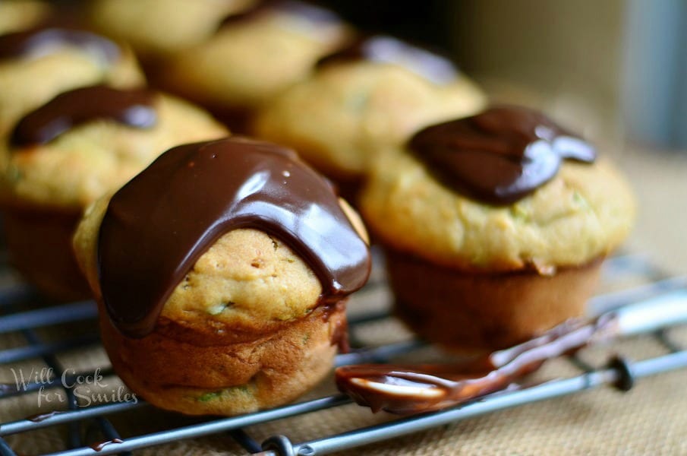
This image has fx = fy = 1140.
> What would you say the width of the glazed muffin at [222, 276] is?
53 mm
